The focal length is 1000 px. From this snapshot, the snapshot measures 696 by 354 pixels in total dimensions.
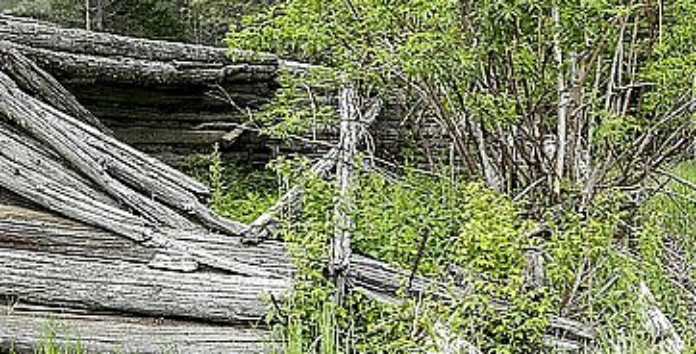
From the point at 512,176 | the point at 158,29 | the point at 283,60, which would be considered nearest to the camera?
the point at 512,176

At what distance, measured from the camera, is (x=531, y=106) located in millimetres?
6217

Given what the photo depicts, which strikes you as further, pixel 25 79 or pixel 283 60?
pixel 283 60

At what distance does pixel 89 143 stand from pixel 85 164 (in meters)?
0.18

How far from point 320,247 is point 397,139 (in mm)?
5623

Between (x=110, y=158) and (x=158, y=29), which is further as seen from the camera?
(x=158, y=29)

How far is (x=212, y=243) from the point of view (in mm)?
4834

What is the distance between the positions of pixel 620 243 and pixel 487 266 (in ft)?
4.89

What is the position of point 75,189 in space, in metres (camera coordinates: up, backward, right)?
(-0.06, -5.10, -1.39)

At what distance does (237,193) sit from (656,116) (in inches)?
136

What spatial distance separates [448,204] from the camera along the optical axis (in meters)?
6.43

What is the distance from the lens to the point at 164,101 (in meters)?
8.46

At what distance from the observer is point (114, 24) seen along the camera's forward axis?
31217 mm

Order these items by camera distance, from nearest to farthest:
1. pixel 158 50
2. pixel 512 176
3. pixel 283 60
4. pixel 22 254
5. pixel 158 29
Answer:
pixel 22 254, pixel 512 176, pixel 158 50, pixel 283 60, pixel 158 29

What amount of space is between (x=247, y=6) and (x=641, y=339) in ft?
65.2

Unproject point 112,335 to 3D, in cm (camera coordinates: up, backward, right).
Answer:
(-77, -486, -114)

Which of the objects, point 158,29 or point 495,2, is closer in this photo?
point 495,2

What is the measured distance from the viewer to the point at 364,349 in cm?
433

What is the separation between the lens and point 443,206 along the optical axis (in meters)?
6.38

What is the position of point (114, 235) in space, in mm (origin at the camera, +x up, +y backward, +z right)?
(-291, -4966, -1161)

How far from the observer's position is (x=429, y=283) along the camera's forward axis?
15.0 ft

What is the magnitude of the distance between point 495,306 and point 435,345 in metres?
0.67

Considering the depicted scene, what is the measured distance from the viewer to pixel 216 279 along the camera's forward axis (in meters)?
4.74
